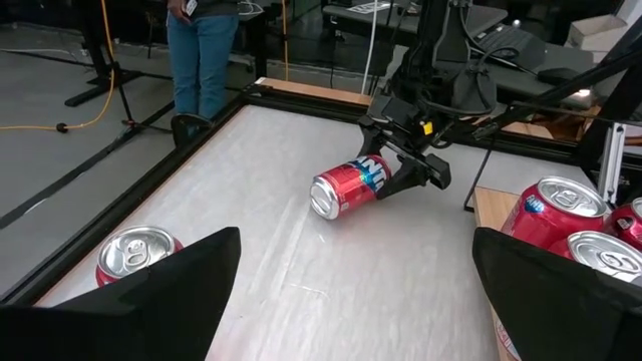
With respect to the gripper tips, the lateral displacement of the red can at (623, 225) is 243 mm right.
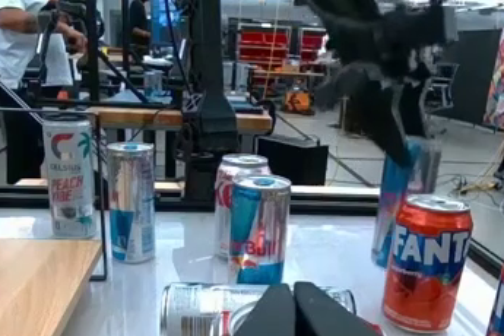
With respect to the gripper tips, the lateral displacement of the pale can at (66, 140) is 176 mm left.
